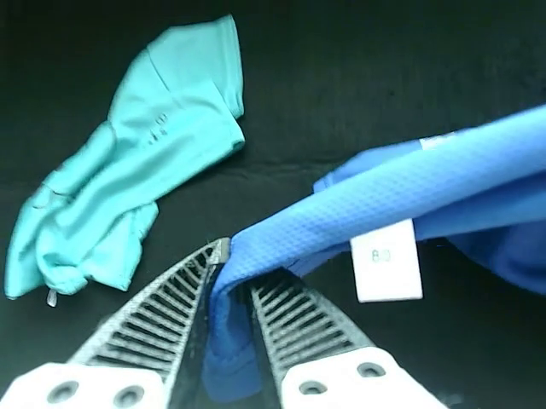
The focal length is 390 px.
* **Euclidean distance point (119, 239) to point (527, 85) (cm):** 40.6
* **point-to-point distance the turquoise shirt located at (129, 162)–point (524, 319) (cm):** 38.6
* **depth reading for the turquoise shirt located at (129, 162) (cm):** 42.3
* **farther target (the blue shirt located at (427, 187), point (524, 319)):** point (524, 319)
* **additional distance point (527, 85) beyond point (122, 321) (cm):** 22.9
